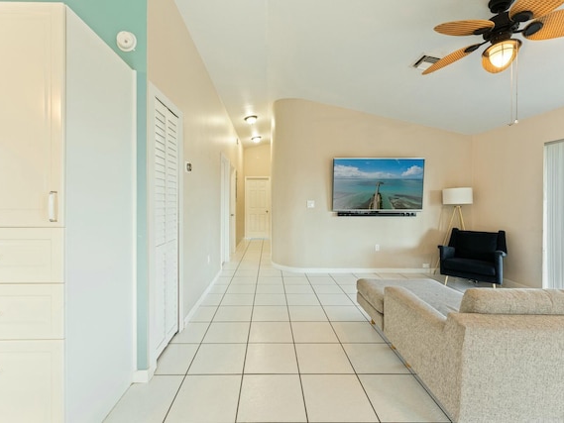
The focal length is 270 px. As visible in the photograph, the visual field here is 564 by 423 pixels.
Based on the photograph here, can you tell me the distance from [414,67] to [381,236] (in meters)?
2.76

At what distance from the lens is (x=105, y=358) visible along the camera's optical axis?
1583 mm

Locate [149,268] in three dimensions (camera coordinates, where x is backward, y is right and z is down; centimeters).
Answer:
(-194, -94, 41)

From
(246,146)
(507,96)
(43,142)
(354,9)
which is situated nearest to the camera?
(43,142)

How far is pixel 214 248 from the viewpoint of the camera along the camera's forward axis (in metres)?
4.26

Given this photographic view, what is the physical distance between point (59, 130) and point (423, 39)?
3082 mm

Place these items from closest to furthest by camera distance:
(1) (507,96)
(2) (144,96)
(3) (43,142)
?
(3) (43,142) < (2) (144,96) < (1) (507,96)

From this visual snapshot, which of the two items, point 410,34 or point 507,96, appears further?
point 507,96

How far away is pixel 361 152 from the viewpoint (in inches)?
191

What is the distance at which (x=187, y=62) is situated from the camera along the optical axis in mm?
2878

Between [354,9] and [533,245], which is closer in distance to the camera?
[354,9]

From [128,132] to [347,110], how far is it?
3925mm

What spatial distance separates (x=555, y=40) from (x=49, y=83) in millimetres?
3716

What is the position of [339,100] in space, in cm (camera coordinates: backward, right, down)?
(-454, 98, -187)

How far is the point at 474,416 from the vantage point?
1366 mm

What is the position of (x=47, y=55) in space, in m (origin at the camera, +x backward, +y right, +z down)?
(-1.27, -1.08, -0.71)

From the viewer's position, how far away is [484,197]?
14.7 feet

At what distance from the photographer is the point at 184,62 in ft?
9.11

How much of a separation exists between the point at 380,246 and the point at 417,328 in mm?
3244

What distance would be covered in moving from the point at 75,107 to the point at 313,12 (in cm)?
223

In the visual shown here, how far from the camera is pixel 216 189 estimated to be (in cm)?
445

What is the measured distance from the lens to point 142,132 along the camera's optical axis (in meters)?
1.92
